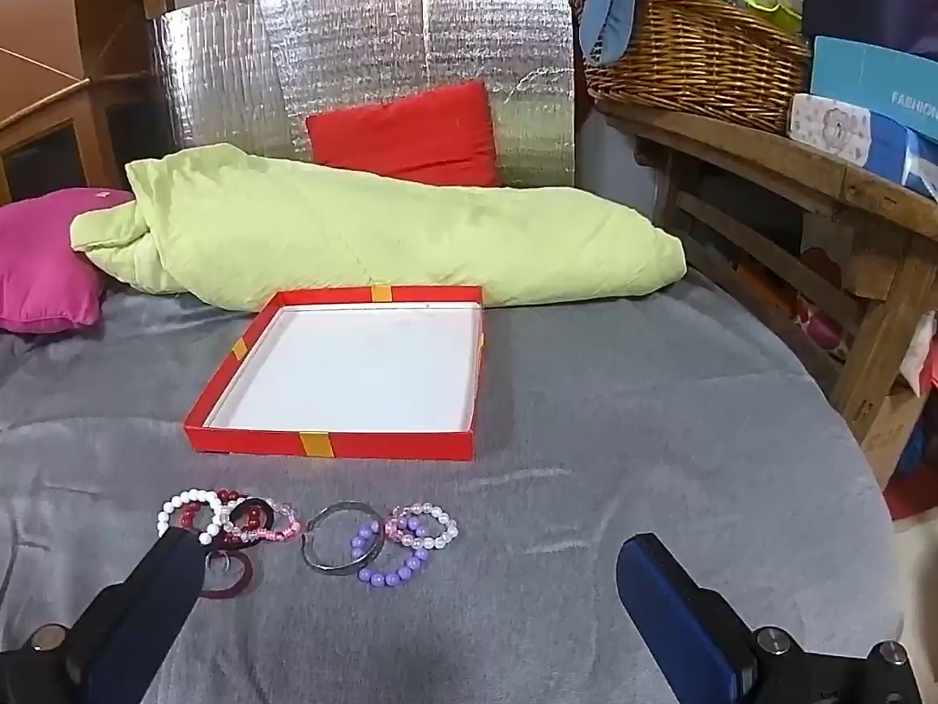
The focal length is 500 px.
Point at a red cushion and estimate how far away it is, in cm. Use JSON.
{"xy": [437, 135], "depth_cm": 96.7}
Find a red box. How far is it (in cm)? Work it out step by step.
Position in the image: (437, 352)
Edges: (218, 368), (480, 373)
Span in pixels = √((480 − 218)² + (373 − 368)²) = 262 px
Physical span ≈ 27.4 cm
Depth = focal length × physical span ÷ span in pixels = 500 × 27.4 ÷ 262 = 52.3 cm
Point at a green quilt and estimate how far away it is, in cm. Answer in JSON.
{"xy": [229, 227], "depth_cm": 58.5}
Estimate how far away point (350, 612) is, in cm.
29.6
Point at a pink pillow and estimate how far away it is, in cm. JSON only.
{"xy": [14, 275], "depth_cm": 58.6}
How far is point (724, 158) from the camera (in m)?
0.539
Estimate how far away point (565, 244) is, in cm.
56.5
